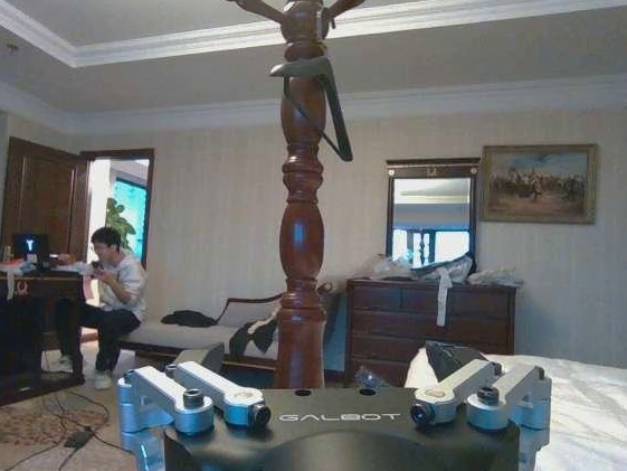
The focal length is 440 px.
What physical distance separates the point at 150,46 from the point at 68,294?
6.403ft

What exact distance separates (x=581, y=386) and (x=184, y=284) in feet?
11.77

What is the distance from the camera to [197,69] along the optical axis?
3.57 metres

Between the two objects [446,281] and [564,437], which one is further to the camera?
[446,281]

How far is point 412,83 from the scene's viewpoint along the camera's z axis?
3.66 metres

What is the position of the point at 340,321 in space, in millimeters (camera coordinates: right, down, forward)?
(224, 729, 3712)

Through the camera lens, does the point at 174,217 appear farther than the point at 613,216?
Yes

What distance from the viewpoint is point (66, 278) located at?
3.02 m

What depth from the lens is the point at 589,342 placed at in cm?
325.7

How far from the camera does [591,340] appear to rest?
3255 millimetres

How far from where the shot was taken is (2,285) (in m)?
2.52

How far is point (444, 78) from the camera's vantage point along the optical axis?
3.57 meters

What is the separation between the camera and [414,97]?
12.471 ft

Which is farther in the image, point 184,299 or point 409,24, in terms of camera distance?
point 184,299

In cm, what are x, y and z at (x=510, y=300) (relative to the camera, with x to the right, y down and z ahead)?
(133.6, 44.2, 300.6)

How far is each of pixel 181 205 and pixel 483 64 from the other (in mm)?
2905

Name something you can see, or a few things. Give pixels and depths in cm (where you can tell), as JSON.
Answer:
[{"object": "dark wooden coat stand", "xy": [304, 189], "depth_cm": 77.8}, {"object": "hanger", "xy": [320, 94]}]

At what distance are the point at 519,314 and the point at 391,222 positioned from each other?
121.8 centimetres
